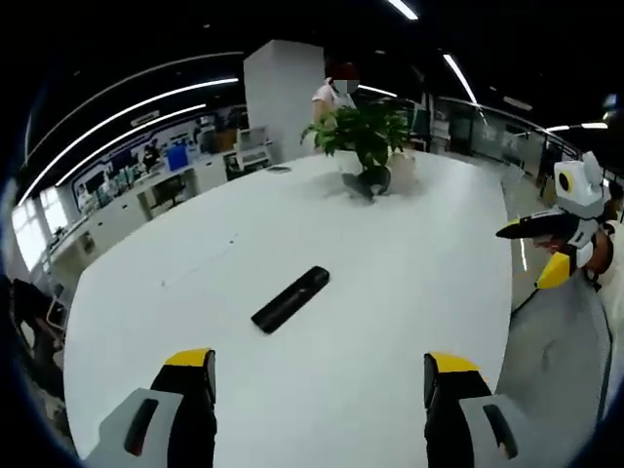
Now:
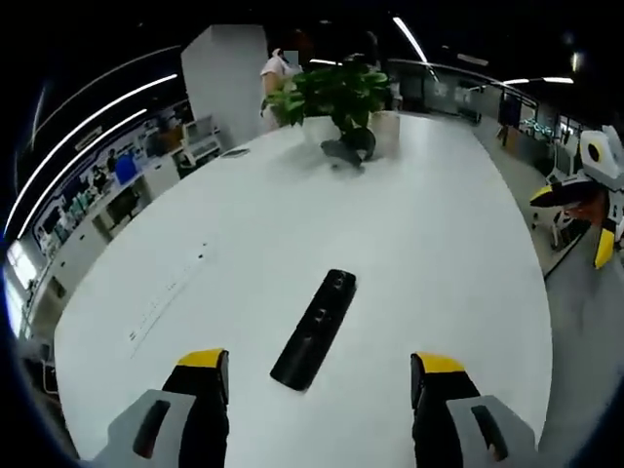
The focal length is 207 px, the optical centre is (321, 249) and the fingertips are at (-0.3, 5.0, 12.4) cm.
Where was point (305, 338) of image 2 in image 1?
[285, 302]
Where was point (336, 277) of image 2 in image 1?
[318, 271]
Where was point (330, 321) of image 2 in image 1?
[302, 295]
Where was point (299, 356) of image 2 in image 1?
[275, 311]
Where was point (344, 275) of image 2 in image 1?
[323, 271]
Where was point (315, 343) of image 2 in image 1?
[288, 306]
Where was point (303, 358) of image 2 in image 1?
[277, 312]
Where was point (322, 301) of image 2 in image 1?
[302, 283]
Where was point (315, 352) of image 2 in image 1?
[287, 311]
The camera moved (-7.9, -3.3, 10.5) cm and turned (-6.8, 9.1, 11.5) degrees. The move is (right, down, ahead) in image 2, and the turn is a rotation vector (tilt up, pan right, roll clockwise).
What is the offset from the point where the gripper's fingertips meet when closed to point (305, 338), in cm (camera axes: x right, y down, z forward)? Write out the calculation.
In image 1: (285, 302)
Lens distortion: small
Corrected for the turn = (285, 302) rotated by (6.8, -9.1, -11.5) degrees = (261, 287)
Disparity in y = 287 - 338 = -51 px
Pixels from centre = 287 - 249 = 38 px
Depth = (focal length × move down - pixels from centre × move ahead) / disparity = (207 × (-3.3) - 38 × 10.5) / (-51) = (-683.1 - 399) / (-51) = -1082.1 / (-51) = 21.2 cm
Right of the camera ≈ -1.8 cm
Down from the camera ≈ 9.8 cm
Offset = (right, down, depth) - fingertips = (-1.8, 9.8, 21.2) - (-0.3, 5.0, 12.4) = (-1.5, 4.8, 8.8) cm
Is that point where the fingertips would close? no
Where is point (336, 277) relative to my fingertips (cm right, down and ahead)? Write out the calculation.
In image 1: (318, 271)
Lens distortion: small
Corrected for the turn = (318, 271) rotated by (6.8, -9.1, -11.5) degrees = (287, 250)
Disparity in x = 287 - 336 = -49 px
Pixels from centre = 287 - 321 = -34 px
Depth = (focal length × move right - pixels from centre × move ahead) / disparity = (207 × (-7.9) - (-34) × 10.5) / (-49) = (-1635.3 - (-357)) / (-49) = -1278.3 / (-49) = 26.1 cm
Right of the camera = (x - centre x) × depth / focal length = (336 - 321) × 26.1 / 207 = 1.9 cm
Down from the camera = (y - centre y) × depth / focal length = (277 - 249) × 26.1 / 207 = 3.5 cm
Offset = (right, down, depth) - fingertips = (1.9, 3.5, 26.1) - (-0.3, 5.0, 12.4) = (2.2, -1.5, 13.7) cm
Is that point where the fingertips would close? no
